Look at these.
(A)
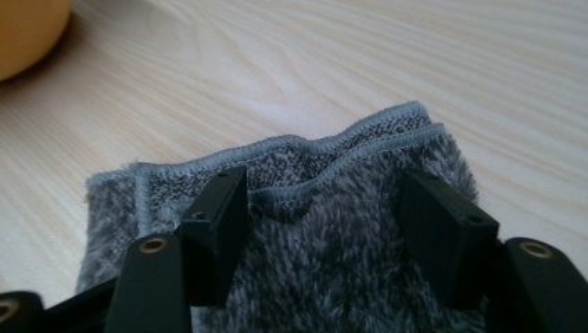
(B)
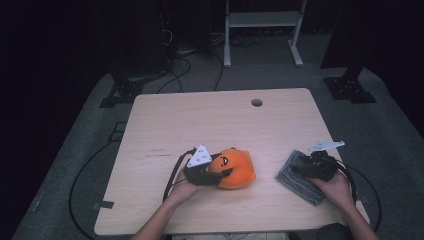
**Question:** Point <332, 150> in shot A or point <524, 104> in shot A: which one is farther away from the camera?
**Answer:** point <524, 104> in shot A

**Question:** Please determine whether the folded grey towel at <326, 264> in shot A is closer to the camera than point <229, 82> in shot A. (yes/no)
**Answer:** yes

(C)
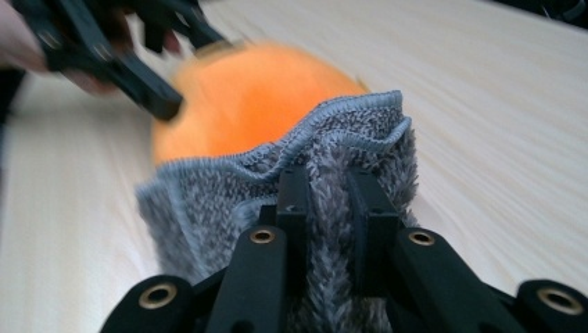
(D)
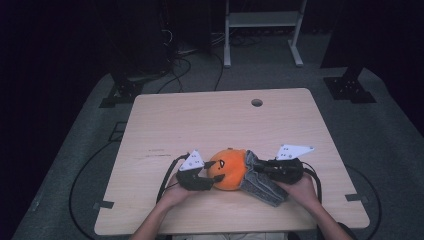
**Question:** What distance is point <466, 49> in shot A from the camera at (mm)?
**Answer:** about 153 mm

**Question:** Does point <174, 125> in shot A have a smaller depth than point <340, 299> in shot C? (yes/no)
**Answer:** no

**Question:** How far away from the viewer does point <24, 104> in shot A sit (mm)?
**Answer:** about 160 mm

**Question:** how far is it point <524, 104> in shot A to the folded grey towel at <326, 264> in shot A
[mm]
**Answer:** about 122 mm

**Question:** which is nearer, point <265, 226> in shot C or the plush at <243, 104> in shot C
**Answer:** point <265, 226> in shot C

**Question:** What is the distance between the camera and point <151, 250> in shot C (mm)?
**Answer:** about 186 mm

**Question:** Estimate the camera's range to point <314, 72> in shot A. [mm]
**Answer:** about 154 mm

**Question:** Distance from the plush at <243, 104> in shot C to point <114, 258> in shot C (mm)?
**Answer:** about 135 mm

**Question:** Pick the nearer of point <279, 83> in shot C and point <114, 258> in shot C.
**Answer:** point <279, 83> in shot C

